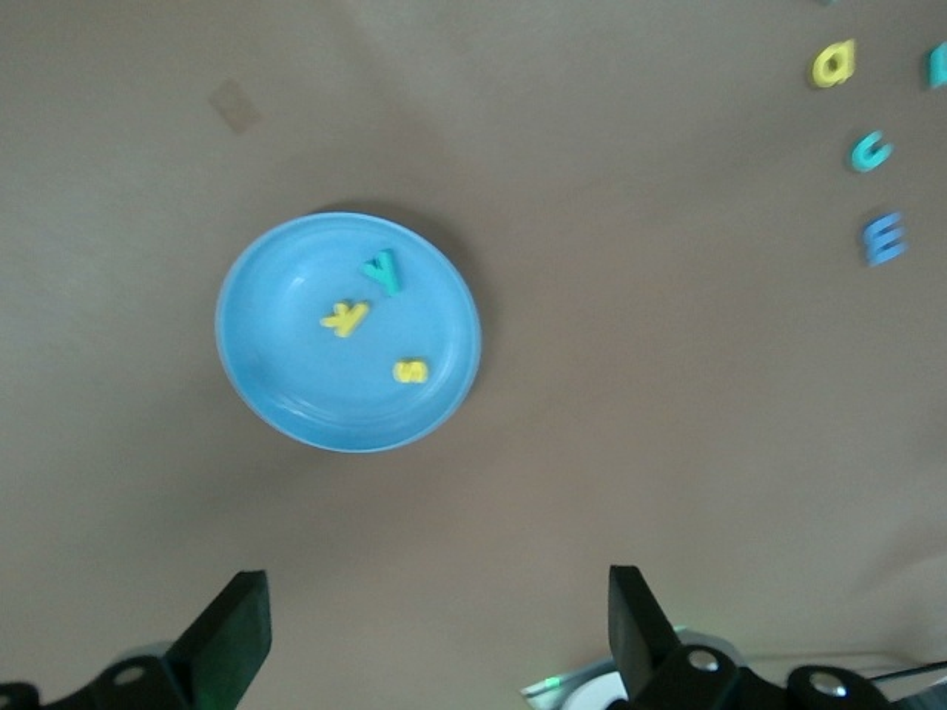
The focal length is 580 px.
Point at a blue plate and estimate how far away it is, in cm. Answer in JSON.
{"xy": [327, 388], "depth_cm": 47.5}
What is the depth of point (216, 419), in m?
0.487
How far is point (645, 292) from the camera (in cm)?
46.4
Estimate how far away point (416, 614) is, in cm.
59.1
